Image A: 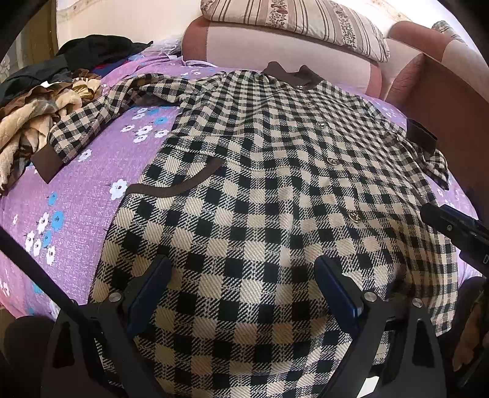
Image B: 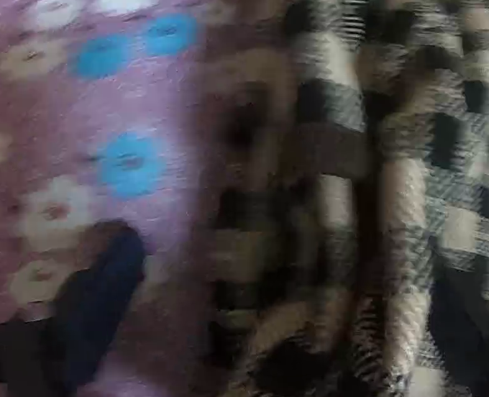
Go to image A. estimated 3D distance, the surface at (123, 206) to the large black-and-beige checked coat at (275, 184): 135 mm
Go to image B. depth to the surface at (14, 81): 115 mm
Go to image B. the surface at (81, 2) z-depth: 129 mm
